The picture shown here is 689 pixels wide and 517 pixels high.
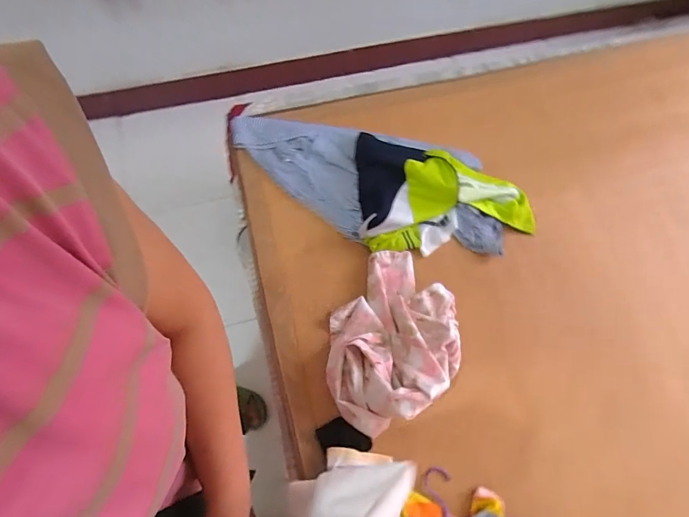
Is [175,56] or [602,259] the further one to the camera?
[175,56]

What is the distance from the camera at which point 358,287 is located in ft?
2.994

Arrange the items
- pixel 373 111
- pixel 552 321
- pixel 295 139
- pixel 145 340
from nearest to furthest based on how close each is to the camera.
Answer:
pixel 145 340, pixel 552 321, pixel 295 139, pixel 373 111

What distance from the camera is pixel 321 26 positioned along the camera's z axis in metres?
1.370

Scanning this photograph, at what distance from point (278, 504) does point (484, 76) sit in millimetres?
1338

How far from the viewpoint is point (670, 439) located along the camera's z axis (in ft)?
2.720

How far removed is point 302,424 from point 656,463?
71.9cm

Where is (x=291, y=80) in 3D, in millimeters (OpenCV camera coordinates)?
(-216, -727, 1624)

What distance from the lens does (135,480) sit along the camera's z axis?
244mm

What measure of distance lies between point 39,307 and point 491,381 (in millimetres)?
844

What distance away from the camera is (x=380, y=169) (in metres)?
0.990

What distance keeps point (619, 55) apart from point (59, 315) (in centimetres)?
145.2

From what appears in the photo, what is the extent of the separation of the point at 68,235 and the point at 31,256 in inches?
0.80

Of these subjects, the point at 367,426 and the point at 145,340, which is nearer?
the point at 145,340

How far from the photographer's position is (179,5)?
1.299 m

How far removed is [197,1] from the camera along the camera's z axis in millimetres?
1287

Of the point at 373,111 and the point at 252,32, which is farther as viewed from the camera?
the point at 252,32

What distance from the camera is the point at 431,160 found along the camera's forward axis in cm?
93.5

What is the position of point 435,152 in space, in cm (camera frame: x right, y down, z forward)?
(22.5, -26.3, 98.6)

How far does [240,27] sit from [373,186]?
82.6 centimetres

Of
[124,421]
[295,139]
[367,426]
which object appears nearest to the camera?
[124,421]

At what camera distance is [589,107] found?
110.9 centimetres

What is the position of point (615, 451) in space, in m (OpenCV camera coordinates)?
(0.546, 0.390, 0.805)
